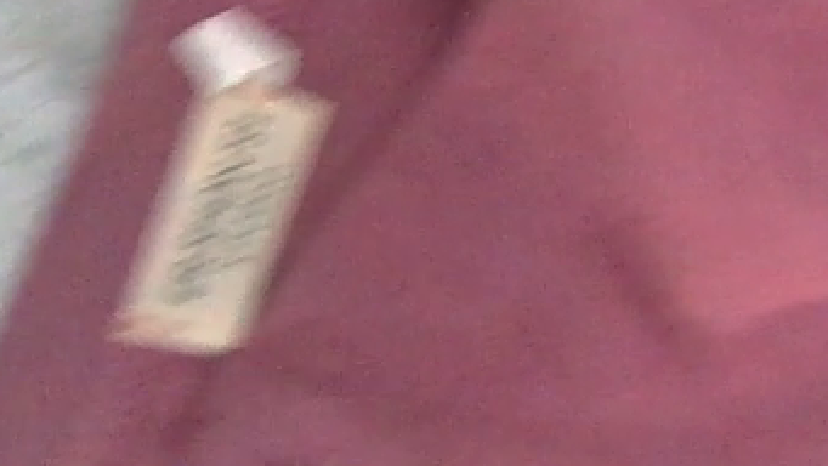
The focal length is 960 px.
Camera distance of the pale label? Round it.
6 inches
